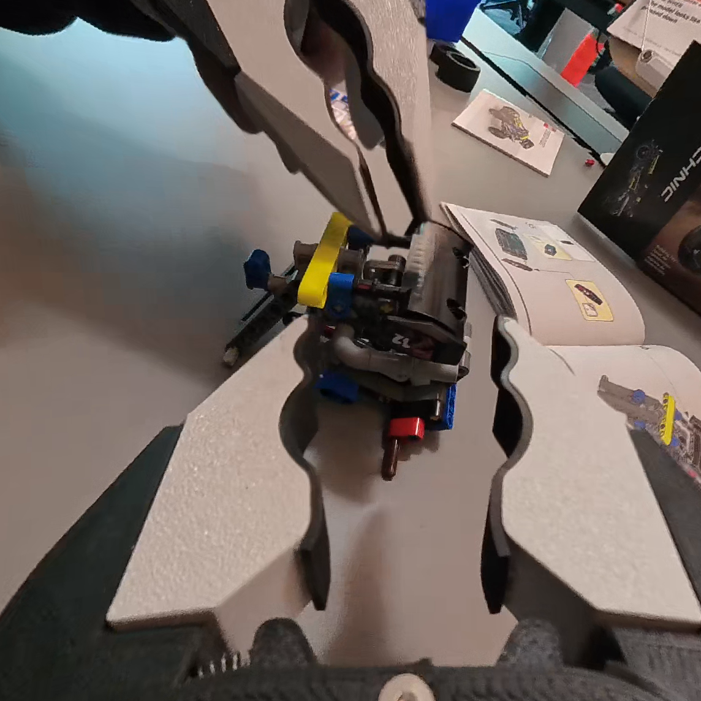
Quick one: depth of the brick model at (391,323)?
1) 31.5 cm 2) 61.9 cm 3) 8.2 cm 4) 16.0 cm

4)

Distance from camera: which is greater, the spot at pixel (27,564) or the open booklet at (550,284)?
1) the spot at pixel (27,564) 2) the open booklet at (550,284)

2)

What's the distance to the spot at pixel (367,445) from the camera position?
1) 42.4 cm 2) 189.7 cm 3) 89.7 cm 4) 20.1 cm

4)

Estimate the true distance between the brick model at (391,323) and the open booklet at (550,284).
1) 10.0 cm 2) 17.9 cm

2)

how far away is the spot at pixel (560,513) from the camera in this shot
1) 4.3 cm 2) 7.1 cm 3) 2.6 cm 4) 11.6 cm

2)

What's nearer the camera in this picture, the spot at pixel (50,349) or the spot at pixel (597,175)?
1) the spot at pixel (50,349) 2) the spot at pixel (597,175)

1)

The spot at pixel (113,638): more than 2.9 cm from the lens or not?
1) Yes 2) No

1)

